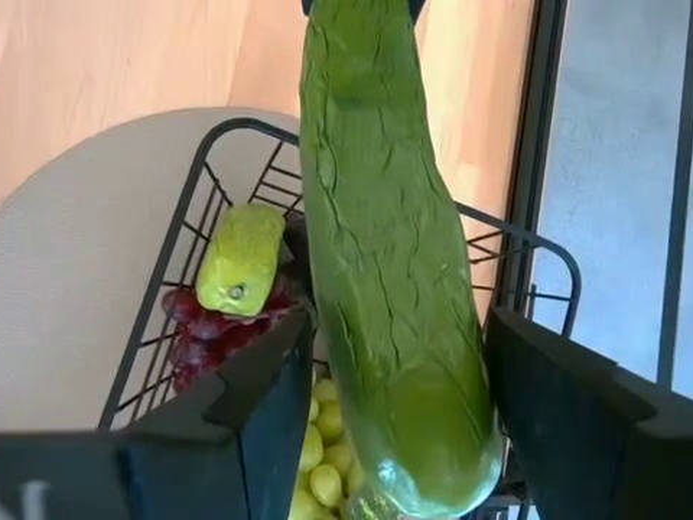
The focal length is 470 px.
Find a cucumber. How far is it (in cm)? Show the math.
Location: (386, 247)
Opposite edges: (311, 270), (465, 246)
Apparent span = √((465 − 311)² + (270 − 246)²) = 156 px
Actual span ≈ 3.5 cm
Distance = focal length × actual span ÷ apparent span = 470 × 3.5 ÷ 156 = 10.5 cm
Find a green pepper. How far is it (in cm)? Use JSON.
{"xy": [240, 259], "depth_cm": 22.2}
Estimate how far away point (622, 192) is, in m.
1.416
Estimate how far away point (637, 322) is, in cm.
141.6
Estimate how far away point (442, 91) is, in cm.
39.3
